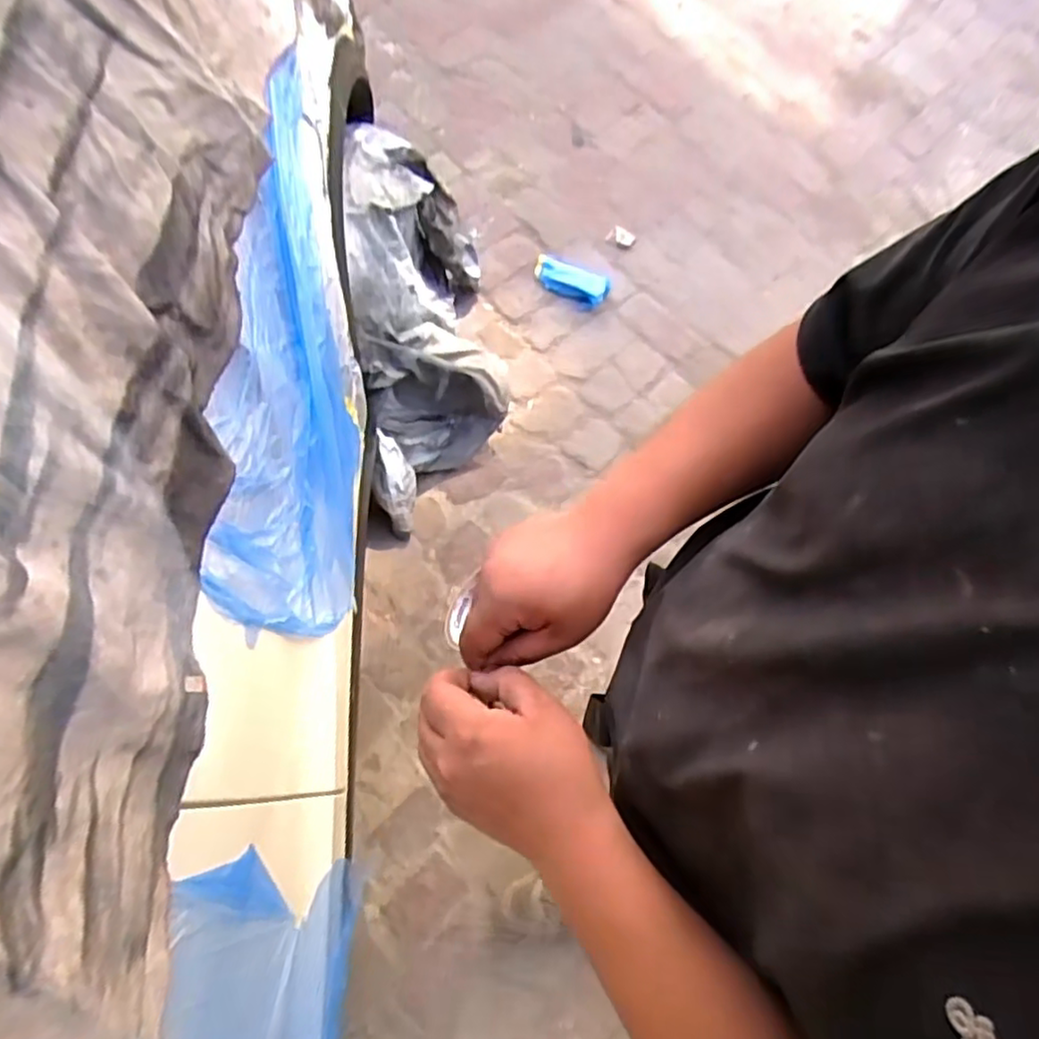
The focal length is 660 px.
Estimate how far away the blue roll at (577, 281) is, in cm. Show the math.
Endpoints: (534, 269), (608, 295)
Actual span ≈ 20.7 cm
Span in the image = sqrt((608 - 534)^2 + (295 - 269)^2) = 78 px
Distance from the camera = focal length * actual span / span in the image = 660 * 20.7 / 78 = 175.2 cm
